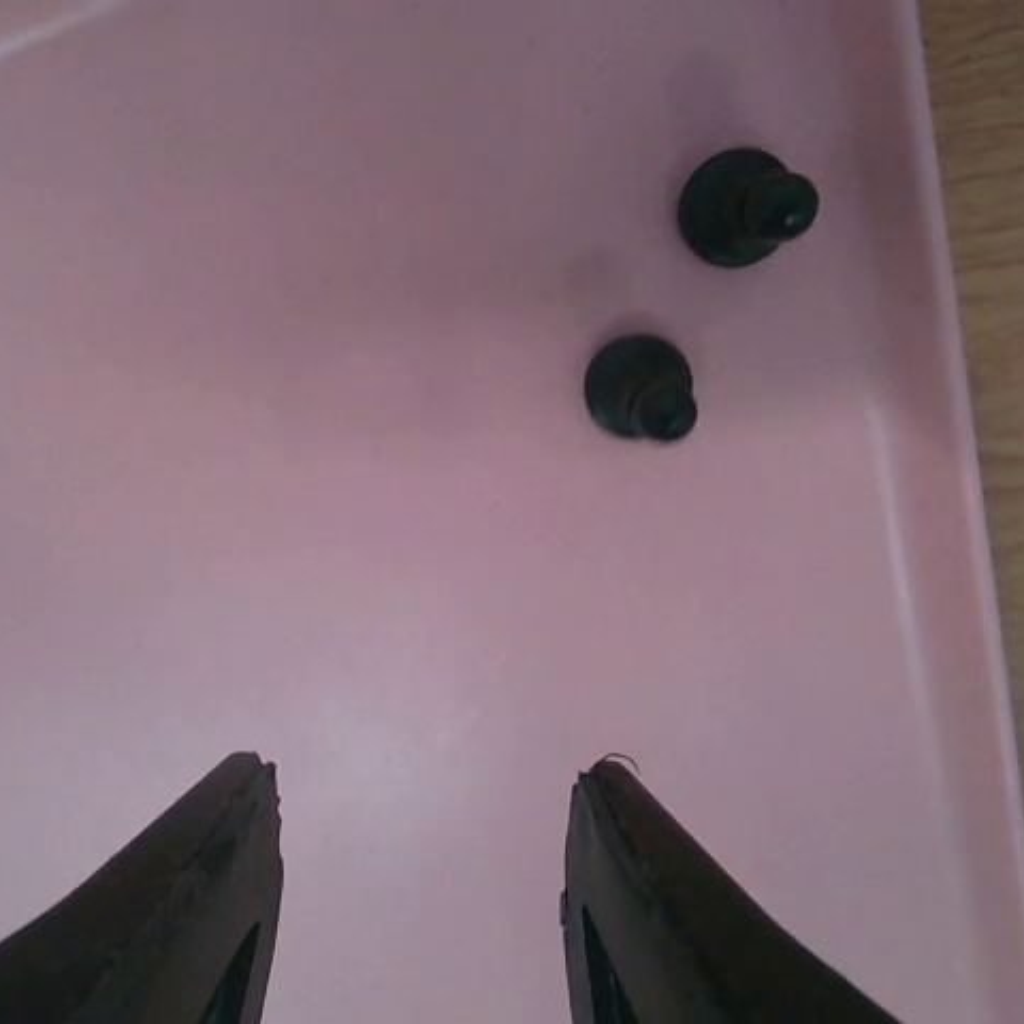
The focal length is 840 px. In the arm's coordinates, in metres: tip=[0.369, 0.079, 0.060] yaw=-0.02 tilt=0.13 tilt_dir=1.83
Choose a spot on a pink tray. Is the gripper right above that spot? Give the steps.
Pink tray: pixel (171, 325)
Going straight down, the gripper lands at: (443, 618)
Error right in the image ≈ -0.041 m
Error up in the image ≈ 0.049 m
Image right, in the arm's axes = (cos(yaw), sin(yaw)) = (cos(-0.02), sin(-0.02)) = (1.000, -0.020)
Image up, in the arm's axes = (-sin(yaw), cos(yaw)) = (0.020, 1.000)
Move = error right × image right + error up × image up = -0.041 × (1.000, -0.020) + 0.049 × (0.020, 1.000) = (-0.040, 0.050) m
Goal = tip + move = (0.369, 0.079) + (-0.040, 0.050) = (0.329, 0.129) m
Distance to move = √((-0.040)² + 0.050²) = 0.064 m
Lined up (within 0.02 m)? 0.064 ≥ 0.02, so no
